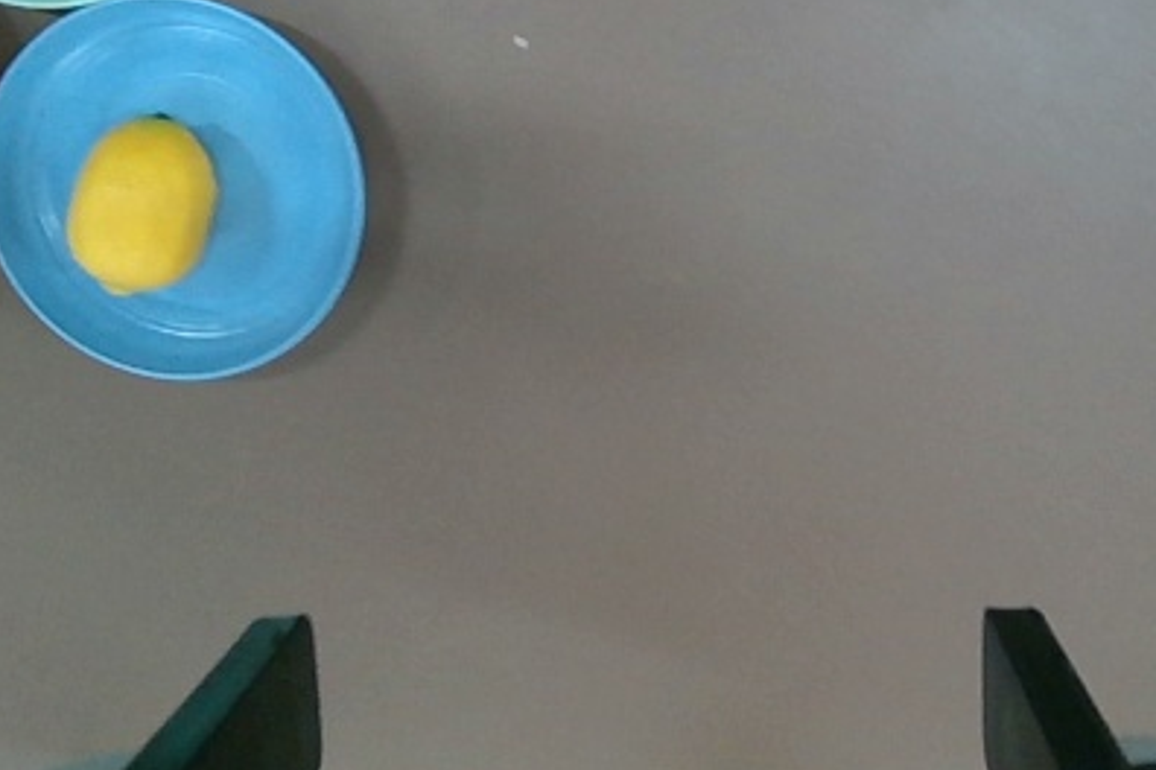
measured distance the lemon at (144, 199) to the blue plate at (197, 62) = 83 millimetres
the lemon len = 88 millimetres
